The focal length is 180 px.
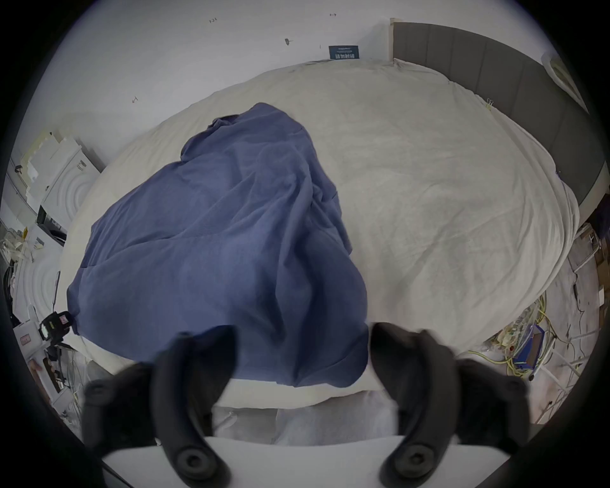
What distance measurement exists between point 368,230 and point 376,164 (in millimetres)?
99

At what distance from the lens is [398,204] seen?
0.170m

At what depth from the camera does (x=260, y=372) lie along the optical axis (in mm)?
96

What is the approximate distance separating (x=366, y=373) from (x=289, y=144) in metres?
0.250

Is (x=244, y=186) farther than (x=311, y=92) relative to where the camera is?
No

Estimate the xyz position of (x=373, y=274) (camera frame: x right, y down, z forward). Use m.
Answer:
(0.058, 0.025, 0.145)

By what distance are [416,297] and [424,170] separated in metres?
0.161

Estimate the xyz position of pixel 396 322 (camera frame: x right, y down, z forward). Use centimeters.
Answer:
(7.3, 6.2, 12.4)

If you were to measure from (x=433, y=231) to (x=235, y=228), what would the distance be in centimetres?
18.8

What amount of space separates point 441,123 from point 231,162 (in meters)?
0.389

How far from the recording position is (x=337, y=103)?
291 mm

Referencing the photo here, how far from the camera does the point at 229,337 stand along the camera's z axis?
0.231 ft

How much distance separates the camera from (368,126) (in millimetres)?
240

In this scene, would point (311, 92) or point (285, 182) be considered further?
point (311, 92)

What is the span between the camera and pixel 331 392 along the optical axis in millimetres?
116

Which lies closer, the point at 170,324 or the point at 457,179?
the point at 170,324

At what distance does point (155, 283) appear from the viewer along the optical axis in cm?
14.8

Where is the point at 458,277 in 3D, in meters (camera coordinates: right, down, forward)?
(0.143, 0.031, 0.127)

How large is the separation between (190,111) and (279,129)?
0.704m

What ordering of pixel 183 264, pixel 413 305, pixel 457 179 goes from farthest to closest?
pixel 457 179 > pixel 183 264 > pixel 413 305

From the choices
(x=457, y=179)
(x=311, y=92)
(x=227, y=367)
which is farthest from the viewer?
(x=311, y=92)

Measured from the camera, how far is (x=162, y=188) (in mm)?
246

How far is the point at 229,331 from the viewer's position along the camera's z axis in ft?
0.238
